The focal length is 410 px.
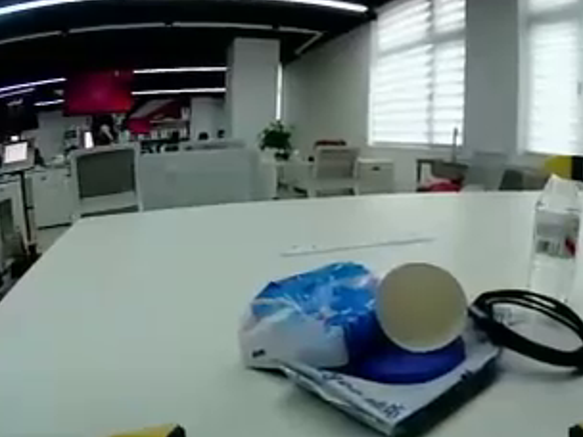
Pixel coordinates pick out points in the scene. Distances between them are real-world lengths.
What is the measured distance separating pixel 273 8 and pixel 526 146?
3.77 metres

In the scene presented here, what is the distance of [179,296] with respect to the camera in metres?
0.50

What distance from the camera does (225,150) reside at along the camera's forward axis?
150.6 cm

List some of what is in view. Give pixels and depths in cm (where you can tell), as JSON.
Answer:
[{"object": "black cable coil", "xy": [539, 326]}, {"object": "white table", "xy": [127, 332], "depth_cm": 39.4}, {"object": "cream round roll", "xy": [420, 305], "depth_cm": 30.0}]

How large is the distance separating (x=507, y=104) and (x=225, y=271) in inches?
117.17

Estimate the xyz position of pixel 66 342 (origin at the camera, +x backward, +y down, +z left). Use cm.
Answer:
(-36.7, 12.0, 24.4)

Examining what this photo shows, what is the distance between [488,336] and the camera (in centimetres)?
30.4

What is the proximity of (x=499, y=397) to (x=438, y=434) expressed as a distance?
0.07 m

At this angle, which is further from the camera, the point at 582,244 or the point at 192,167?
the point at 192,167

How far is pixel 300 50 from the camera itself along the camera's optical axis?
20.680 feet

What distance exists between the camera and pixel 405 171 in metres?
4.11

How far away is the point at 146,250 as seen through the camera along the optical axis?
727 mm

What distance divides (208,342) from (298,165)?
3.34m

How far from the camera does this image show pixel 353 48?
201.15 inches

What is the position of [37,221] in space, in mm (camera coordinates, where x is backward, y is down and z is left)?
(-4619, -21, 3404)

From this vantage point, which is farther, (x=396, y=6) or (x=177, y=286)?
(x=396, y=6)

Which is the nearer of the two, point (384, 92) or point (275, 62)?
point (384, 92)

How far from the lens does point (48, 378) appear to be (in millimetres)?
298
